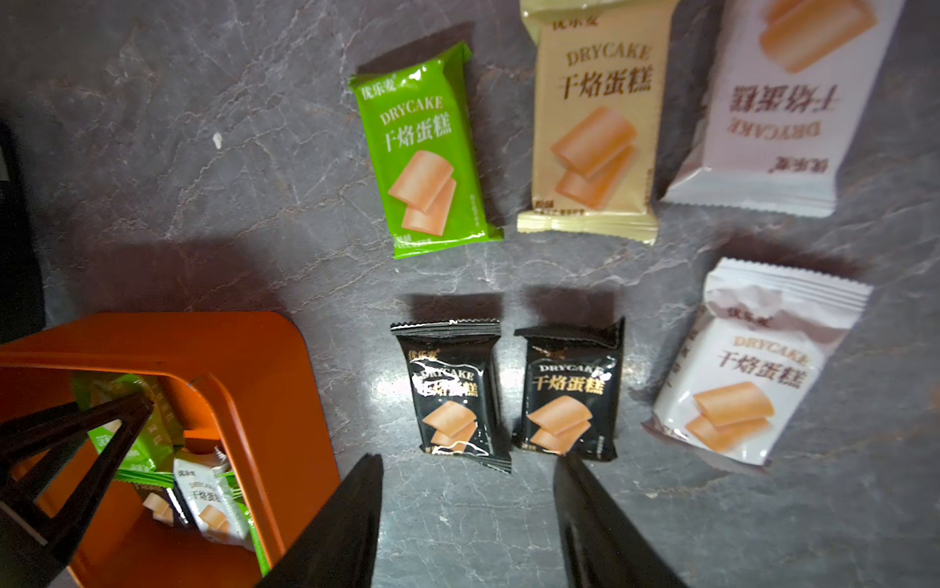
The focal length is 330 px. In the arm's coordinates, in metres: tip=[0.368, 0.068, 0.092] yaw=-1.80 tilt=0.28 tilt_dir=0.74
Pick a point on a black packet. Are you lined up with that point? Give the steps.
Black packet: pixel (448, 348)
Going straight down, the gripper lands at: (503, 343)
Error right in the image ≈ -0.025 m
Error up in the image ≈ 0.001 m
Image right, in the arm's axes = (cos(yaw), sin(yaw)) = (cos(-1.80), sin(-1.80)) = (-0.227, -0.974)
Image up, in the arm's axes = (-sin(yaw), cos(yaw)) = (0.974, -0.227)
Move = error right × image right + error up × image up = -0.025 × (-0.227, -0.974) + 0.001 × (0.974, -0.227) = (0.007, 0.024) m
Target = tip + move = (0.368, 0.068) + (0.007, 0.024) = (0.375, 0.092) m
Length of the move = √(0.007² + 0.024²) = 0.025 m
Lined up (within 0.02 m)? 0.025 ≥ 0.02, so no
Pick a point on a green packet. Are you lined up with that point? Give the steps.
Green packet: pixel (412, 101)
Going straight down, the gripper lands at: (503, 343)
Error right in the image ≈ -0.037 m
Error up in the image ≈ 0.103 m
Image right, in the arm's axes = (cos(yaw), sin(yaw)) = (cos(-1.80), sin(-1.80)) = (-0.227, -0.974)
Image up, in the arm's axes = (-sin(yaw), cos(yaw)) = (0.974, -0.227)
Move = error right × image right + error up × image up = -0.037 × (-0.227, -0.974) + 0.103 × (0.974, -0.227) = (0.109, 0.013) m
Target = tip + move = (0.368, 0.068) + (0.109, 0.013) = (0.477, 0.081) m
Length of the move = √(0.109² + 0.013²) = 0.110 m
Lined up (within 0.02 m)? 0.110 ≥ 0.02, so no
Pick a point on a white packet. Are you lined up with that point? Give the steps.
White packet: pixel (778, 315)
Going straight down, the gripper lands at: (503, 343)
Error right in the image ≈ 0.109 m
Error up in the image ≈ 0.029 m
Image right, in the arm's axes = (cos(yaw), sin(yaw)) = (cos(-1.80), sin(-1.80)) = (-0.227, -0.974)
Image up, in the arm's axes = (-sin(yaw), cos(yaw)) = (0.974, -0.227)
Move = error right × image right + error up × image up = 0.109 × (-0.227, -0.974) + 0.029 × (0.974, -0.227) = (0.004, -0.113) m
Target = tip + move = (0.368, 0.068) + (0.004, -0.113) = (0.372, -0.045) m
Length of the move = √(0.004² + (-0.113)²) = 0.113 m
Lined up (within 0.02 m)? 0.113 ≥ 0.02, so no
